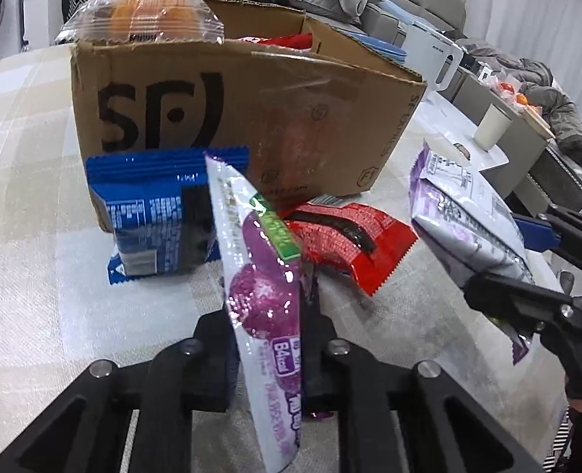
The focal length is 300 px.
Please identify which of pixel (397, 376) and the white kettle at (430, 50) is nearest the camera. pixel (397, 376)
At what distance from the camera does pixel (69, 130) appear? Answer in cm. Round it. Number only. 24
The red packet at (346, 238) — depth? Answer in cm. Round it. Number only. 20
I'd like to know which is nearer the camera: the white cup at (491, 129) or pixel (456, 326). pixel (456, 326)
